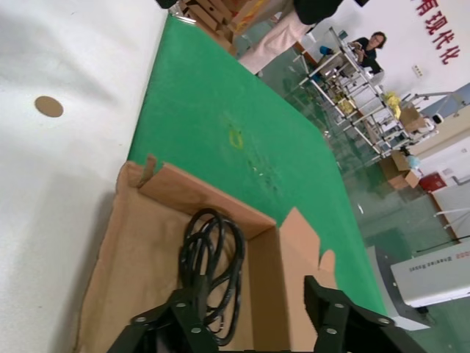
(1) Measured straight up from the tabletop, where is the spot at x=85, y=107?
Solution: approx. 0.0 centimeters
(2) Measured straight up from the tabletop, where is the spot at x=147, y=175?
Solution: approx. 3.7 centimeters
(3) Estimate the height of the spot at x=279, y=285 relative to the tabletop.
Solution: approx. 4.6 centimeters
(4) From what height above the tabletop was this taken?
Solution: approx. 26.2 centimeters
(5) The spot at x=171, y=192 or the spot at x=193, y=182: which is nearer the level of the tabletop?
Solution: the spot at x=171, y=192
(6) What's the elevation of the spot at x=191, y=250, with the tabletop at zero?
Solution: approx. 2.2 centimeters
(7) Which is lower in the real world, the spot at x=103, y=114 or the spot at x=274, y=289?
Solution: the spot at x=103, y=114
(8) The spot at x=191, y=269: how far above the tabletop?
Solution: approx. 2.1 centimeters
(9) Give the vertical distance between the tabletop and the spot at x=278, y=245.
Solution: approx. 5.1 centimeters
